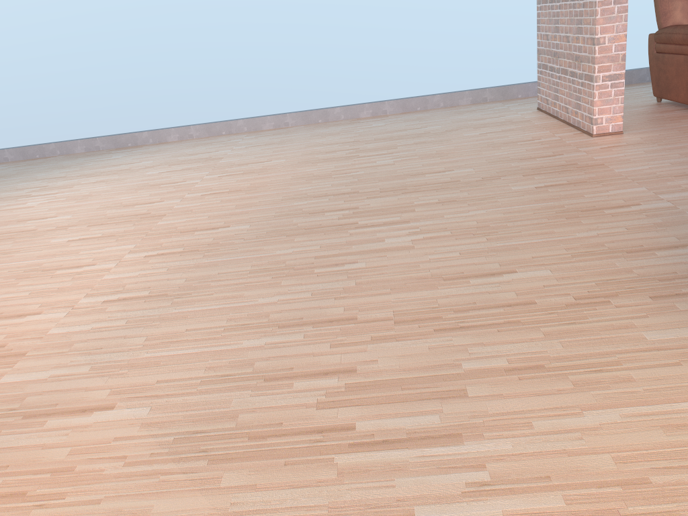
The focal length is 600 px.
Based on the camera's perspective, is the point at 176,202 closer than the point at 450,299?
No

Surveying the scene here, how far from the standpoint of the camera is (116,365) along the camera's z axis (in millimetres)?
1973

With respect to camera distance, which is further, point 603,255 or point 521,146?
point 521,146

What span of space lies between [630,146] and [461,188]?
1263mm

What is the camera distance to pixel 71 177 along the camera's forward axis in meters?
5.26

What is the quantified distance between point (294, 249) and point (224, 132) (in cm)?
401

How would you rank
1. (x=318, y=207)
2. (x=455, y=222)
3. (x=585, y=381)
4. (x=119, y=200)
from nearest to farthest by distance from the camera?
1. (x=585, y=381)
2. (x=455, y=222)
3. (x=318, y=207)
4. (x=119, y=200)

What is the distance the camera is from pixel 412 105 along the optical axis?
6.27 meters

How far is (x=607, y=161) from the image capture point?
352cm

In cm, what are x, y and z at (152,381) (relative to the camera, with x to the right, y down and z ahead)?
(-60, 38, 185)

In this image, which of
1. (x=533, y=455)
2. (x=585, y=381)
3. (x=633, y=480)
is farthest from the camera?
(x=585, y=381)

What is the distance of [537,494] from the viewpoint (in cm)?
123

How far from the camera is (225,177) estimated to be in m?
4.44

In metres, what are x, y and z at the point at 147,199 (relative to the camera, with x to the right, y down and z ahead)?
(-1.35, -0.40, 4.09)

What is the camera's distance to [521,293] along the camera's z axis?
6.82 ft

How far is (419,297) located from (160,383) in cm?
93

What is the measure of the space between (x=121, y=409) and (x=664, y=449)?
1408mm

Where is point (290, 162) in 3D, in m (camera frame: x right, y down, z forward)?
(-0.42, -0.75, 4.66)

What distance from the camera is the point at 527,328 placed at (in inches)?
73.2

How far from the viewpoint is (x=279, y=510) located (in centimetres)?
128

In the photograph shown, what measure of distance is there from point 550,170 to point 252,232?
178 centimetres

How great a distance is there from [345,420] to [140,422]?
0.58 meters

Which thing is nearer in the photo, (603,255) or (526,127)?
(603,255)
